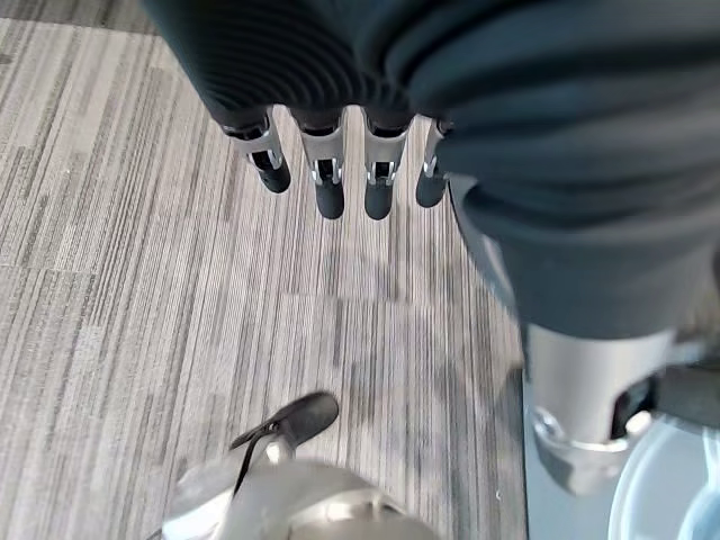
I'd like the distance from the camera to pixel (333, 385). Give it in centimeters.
The camera sees pixel (333, 385) at a depth of 59.6 centimeters.
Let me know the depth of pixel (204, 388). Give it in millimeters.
Seen from the camera, pixel (204, 388) lies at a depth of 565 millimeters.
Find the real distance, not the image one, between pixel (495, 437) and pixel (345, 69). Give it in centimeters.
The actual distance between pixel (495, 437) and pixel (345, 69) is close to 66.6 centimeters.
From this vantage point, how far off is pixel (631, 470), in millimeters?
Pixel (631, 470) has a depth from the camera of 406 millimeters.
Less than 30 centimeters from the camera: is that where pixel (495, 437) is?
Nope.
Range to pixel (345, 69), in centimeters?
Seen from the camera, pixel (345, 69) lies at a depth of 7.3 centimeters.
